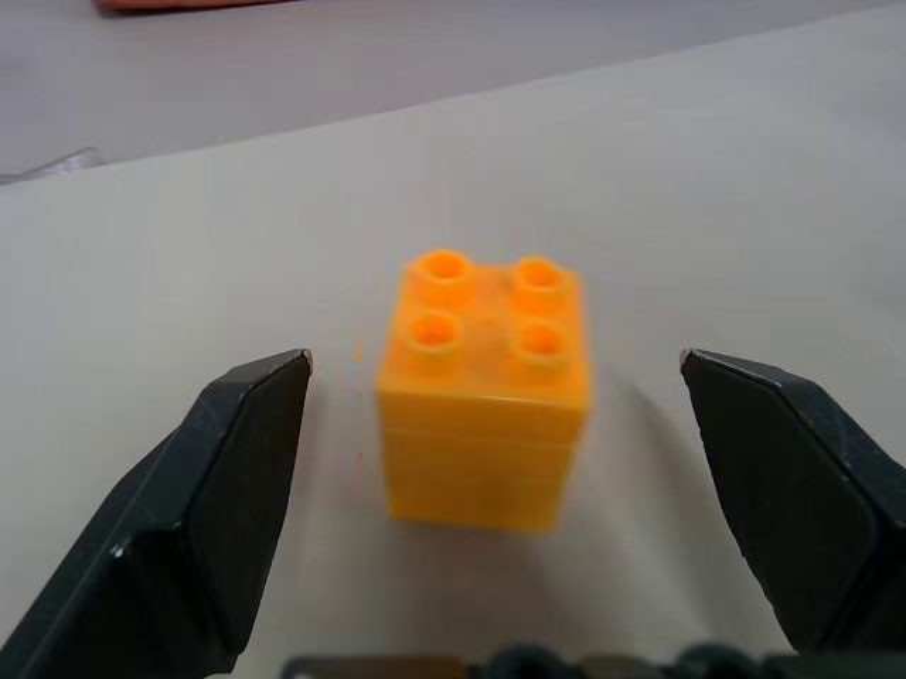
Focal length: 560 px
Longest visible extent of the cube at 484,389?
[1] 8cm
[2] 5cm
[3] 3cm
[2]
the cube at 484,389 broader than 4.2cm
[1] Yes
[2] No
[2]
